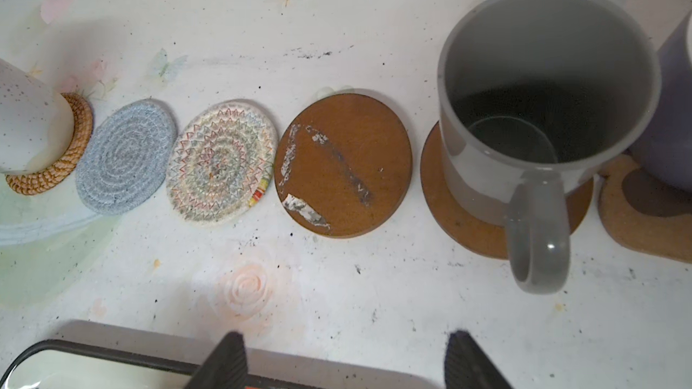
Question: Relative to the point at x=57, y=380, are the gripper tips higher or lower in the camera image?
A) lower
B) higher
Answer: B) higher

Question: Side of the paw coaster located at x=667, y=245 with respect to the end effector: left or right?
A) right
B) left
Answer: A) right

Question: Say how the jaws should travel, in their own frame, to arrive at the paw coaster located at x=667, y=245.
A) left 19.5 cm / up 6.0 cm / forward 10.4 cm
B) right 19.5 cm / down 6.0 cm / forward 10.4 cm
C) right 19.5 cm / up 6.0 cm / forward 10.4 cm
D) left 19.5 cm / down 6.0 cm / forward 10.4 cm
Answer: B) right 19.5 cm / down 6.0 cm / forward 10.4 cm

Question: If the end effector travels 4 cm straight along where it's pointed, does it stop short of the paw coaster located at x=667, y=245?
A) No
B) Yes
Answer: B) Yes

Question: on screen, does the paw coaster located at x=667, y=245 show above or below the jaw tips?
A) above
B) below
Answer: A) above

